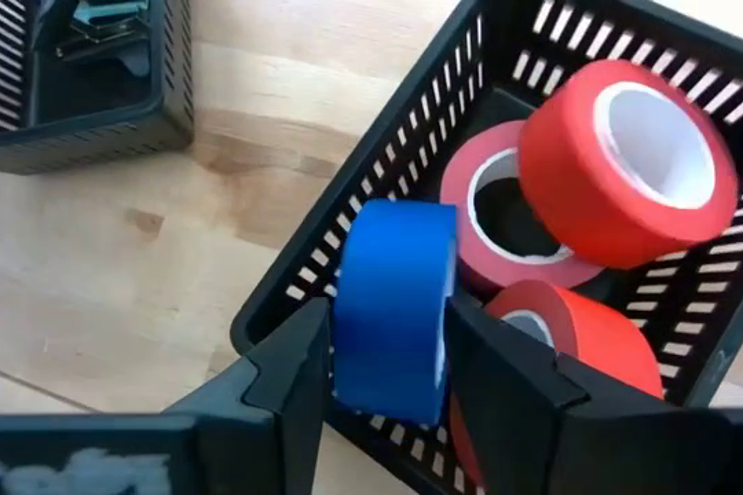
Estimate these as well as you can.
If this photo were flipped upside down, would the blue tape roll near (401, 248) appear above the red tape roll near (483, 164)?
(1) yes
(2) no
1
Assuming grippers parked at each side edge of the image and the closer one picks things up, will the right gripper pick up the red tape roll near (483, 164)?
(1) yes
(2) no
1
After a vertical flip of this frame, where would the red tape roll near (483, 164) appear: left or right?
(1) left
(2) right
2
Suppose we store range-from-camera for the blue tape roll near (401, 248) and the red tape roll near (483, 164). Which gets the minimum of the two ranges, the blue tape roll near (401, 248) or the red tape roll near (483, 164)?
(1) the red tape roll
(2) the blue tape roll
2
